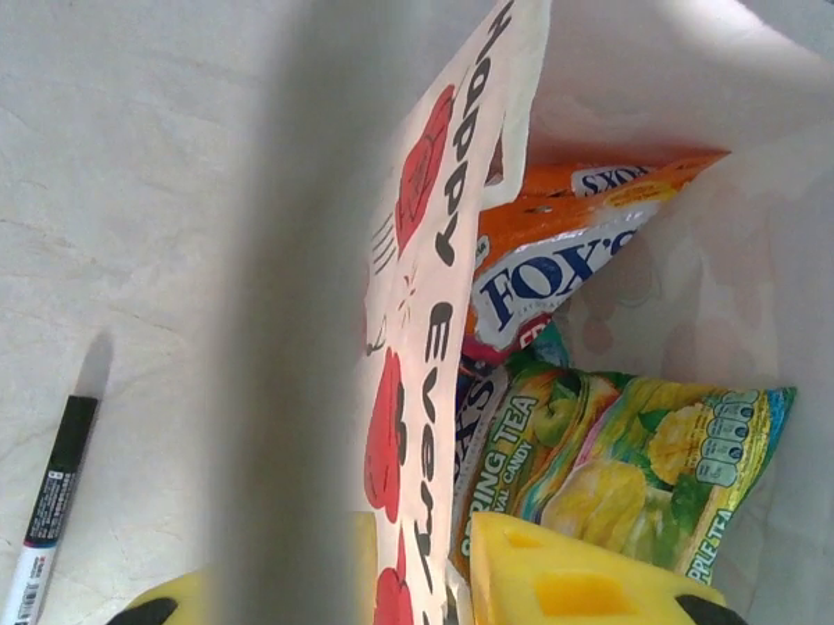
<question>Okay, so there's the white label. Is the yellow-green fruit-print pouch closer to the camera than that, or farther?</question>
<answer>closer</answer>
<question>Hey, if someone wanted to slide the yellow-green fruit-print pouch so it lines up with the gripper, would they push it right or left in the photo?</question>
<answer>left</answer>
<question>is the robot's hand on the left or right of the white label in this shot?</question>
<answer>right</answer>
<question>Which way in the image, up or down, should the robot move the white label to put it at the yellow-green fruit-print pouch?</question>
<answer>up</answer>
